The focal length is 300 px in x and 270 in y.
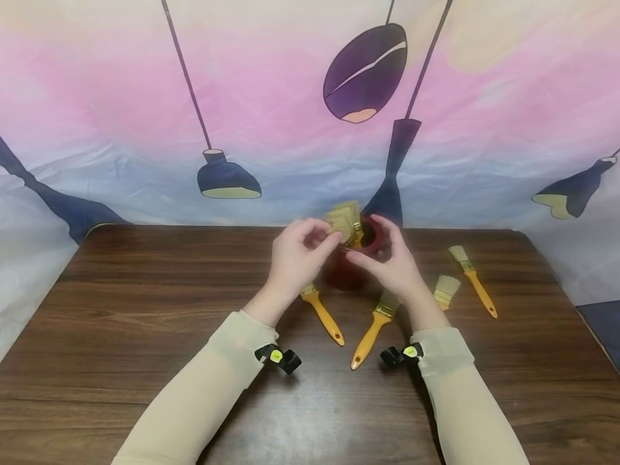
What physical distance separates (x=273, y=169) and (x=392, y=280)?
28.0 centimetres

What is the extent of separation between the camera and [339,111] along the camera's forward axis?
41.2 cm

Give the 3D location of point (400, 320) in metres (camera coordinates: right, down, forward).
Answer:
(0.162, 0.176, 0.553)

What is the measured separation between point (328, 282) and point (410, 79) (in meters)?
0.399

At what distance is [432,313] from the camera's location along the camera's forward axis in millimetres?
461

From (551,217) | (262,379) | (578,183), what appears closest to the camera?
(262,379)

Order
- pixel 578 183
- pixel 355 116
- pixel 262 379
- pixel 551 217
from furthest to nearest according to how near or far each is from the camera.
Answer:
pixel 551 217 > pixel 578 183 > pixel 262 379 > pixel 355 116

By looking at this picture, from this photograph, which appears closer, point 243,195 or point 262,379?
point 262,379

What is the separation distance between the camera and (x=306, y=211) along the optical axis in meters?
0.620

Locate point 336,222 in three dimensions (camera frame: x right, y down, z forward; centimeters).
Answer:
(4.2, -1.8, 49.8)

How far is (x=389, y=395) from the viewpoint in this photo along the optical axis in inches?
18.36

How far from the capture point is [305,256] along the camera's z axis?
0.430 meters

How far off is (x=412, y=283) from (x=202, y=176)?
399 mm

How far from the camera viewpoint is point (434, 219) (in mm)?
667

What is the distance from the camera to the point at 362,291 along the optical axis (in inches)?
23.43

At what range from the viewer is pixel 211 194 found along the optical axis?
576 mm

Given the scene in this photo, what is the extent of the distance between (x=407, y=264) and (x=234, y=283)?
33.2cm

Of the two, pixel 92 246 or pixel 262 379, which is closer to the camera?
pixel 262 379

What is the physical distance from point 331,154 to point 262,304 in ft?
0.917

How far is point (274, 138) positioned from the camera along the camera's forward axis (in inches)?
17.93

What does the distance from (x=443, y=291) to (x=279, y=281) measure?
1.124 ft

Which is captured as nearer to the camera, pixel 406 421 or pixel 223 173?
pixel 406 421

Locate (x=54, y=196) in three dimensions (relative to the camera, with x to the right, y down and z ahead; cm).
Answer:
(-48.9, -7.6, 56.8)
